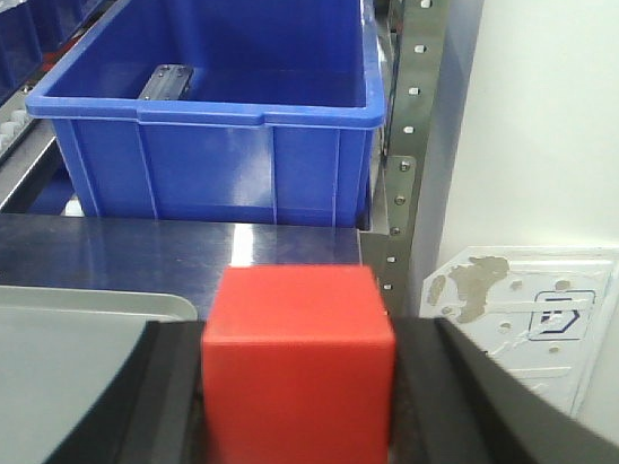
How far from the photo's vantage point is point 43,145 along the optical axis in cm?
73.3

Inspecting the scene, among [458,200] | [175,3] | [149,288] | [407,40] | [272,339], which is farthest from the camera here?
[175,3]

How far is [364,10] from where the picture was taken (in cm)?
72.8

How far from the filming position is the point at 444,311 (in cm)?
90.4

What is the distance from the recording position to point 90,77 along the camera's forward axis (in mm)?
636

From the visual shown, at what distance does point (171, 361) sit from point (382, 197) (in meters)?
0.580

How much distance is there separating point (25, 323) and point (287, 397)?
0.436m

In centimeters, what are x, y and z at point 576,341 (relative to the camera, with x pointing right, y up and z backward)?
(43.5, -17.8, -95.2)

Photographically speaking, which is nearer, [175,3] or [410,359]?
[410,359]

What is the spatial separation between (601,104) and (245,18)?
1.773 feet

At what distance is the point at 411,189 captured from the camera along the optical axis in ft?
2.373

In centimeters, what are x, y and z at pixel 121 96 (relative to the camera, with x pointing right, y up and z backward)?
(-24.6, 17.8, -72.9)

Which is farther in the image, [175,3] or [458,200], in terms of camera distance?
[175,3]

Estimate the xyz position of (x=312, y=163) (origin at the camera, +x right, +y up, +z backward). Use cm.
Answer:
(0.3, 6.9, -56.5)

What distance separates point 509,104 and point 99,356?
0.589m

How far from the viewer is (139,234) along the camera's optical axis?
586mm

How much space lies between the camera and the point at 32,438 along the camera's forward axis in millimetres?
375

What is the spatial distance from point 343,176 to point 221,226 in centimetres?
14.1

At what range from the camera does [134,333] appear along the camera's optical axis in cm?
46.0

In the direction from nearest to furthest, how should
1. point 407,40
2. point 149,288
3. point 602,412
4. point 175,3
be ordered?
1. point 149,288
2. point 407,40
3. point 175,3
4. point 602,412

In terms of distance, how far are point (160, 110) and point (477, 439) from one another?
493 mm

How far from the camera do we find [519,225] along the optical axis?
0.843 meters

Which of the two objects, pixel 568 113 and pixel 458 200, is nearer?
pixel 568 113
